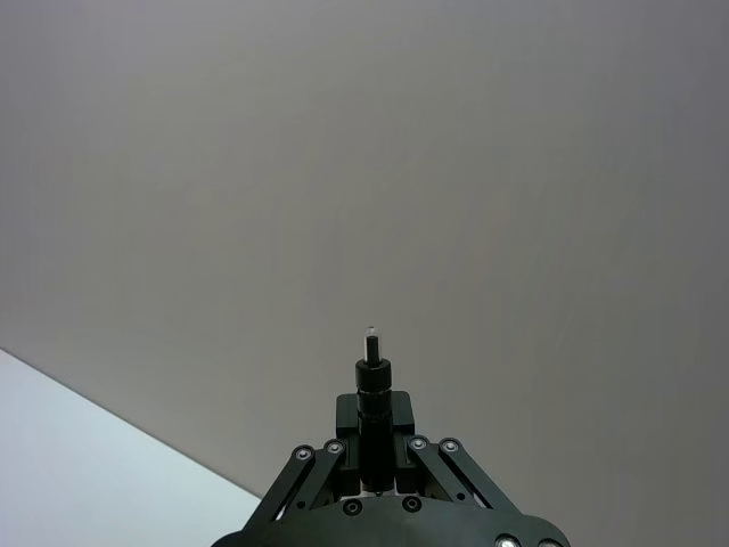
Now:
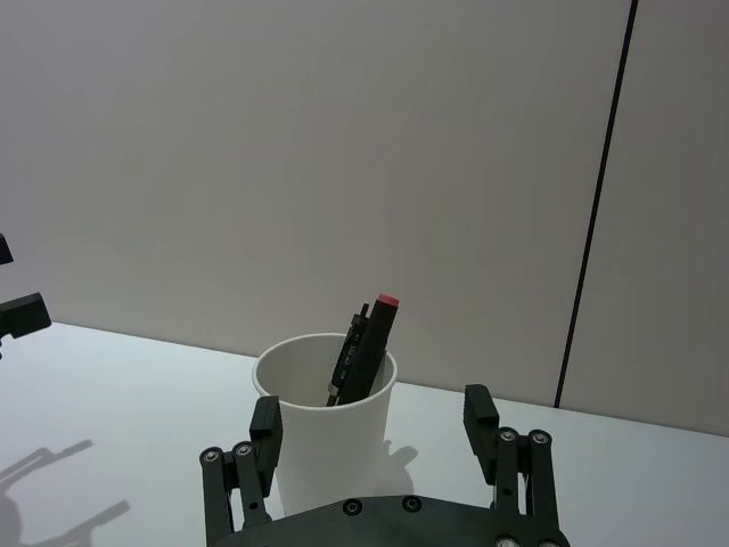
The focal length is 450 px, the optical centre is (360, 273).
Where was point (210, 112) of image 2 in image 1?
[302, 237]
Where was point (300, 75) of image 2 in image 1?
[411, 214]
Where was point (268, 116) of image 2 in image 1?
[365, 254]
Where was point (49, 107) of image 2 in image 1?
[150, 205]
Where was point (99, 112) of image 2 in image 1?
[193, 217]
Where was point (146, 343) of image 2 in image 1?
[190, 470]
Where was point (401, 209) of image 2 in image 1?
[519, 402]
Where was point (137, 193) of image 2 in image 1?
[213, 306]
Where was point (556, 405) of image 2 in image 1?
out of view
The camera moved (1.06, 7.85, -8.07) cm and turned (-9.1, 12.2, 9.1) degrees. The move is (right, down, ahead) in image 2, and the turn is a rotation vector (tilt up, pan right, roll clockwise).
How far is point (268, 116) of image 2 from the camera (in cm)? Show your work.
Match in image 1: (365, 254)
Lens distortion: small
Without the rotation = (365, 254) rotated by (9.1, -12.2, -9.1) degrees = (258, 187)
Disparity in y = 187 − 116 = 71 px
Pixels from centre = 187 − 273 = -86 px
Depth = (focal length × move down − pixels from centre × move ahead) ÷ disparity = (450 × 7.85 − (-86) × (-8.07)) ÷ 71 = (3532.5 − 694.02) ÷ 71 = 2838.48 ÷ 71 = 40.0 cm
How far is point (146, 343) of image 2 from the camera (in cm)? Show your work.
Match in image 1: (190, 470)
Lens distortion: small
Without the rotation = (190, 470) rotated by (9.1, -12.2, -9.1) degrees = (115, 437)
Disparity in y = 437 − 343 = 94 px
Pixels from centre = 437 − 273 = 164 px
Depth = (focal length × move down − pixels from centre × move ahead) ÷ disparity = (450 × 7.85 − 164 × (-8.07)) ÷ 94 = (3532.5 − (-1323.48)) ÷ 94 = 4855.98 ÷ 94 = 51.7 cm
